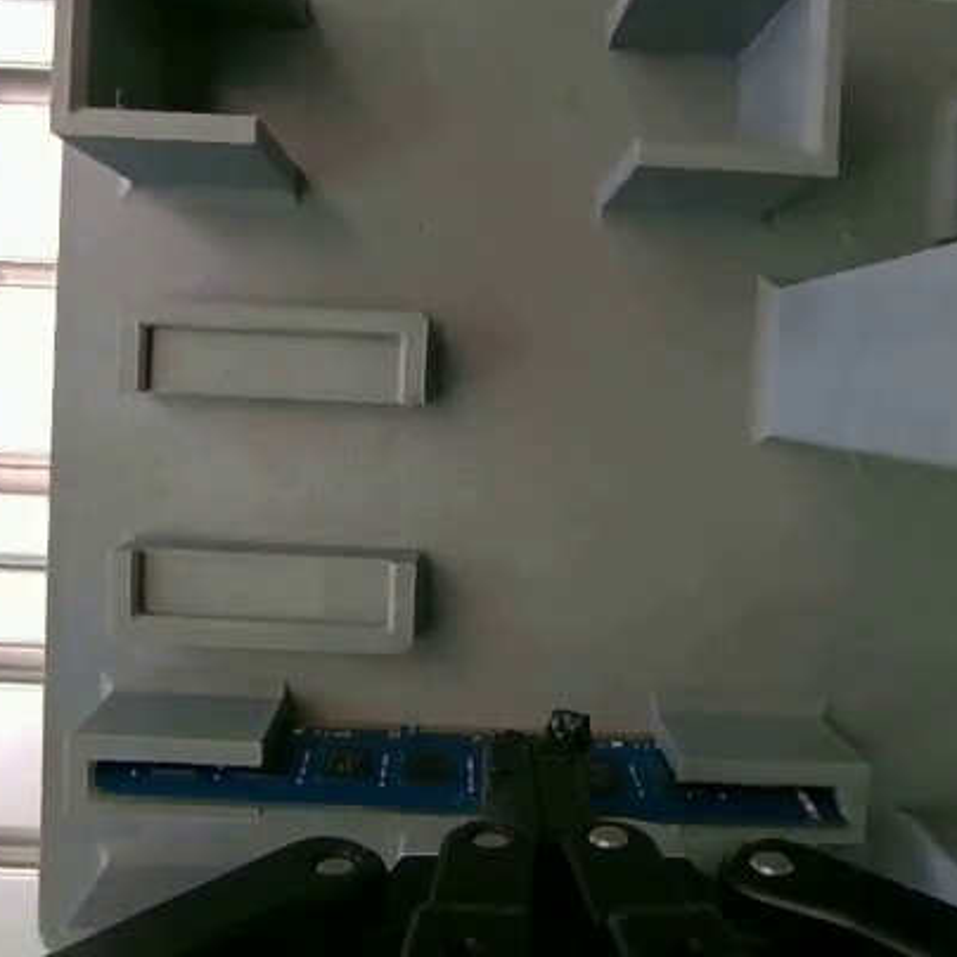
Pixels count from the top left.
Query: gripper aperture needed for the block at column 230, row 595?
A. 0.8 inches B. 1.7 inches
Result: A.
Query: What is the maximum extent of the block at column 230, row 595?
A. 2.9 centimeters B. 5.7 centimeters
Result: B.
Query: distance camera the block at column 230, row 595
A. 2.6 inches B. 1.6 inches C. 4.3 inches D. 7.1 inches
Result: D.
